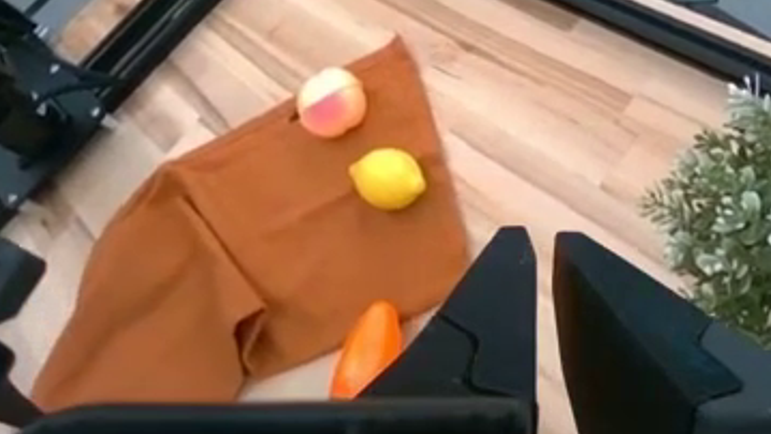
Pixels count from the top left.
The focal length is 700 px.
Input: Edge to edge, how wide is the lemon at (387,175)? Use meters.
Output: 0.047
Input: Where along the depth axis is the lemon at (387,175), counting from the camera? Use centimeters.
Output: 48.3
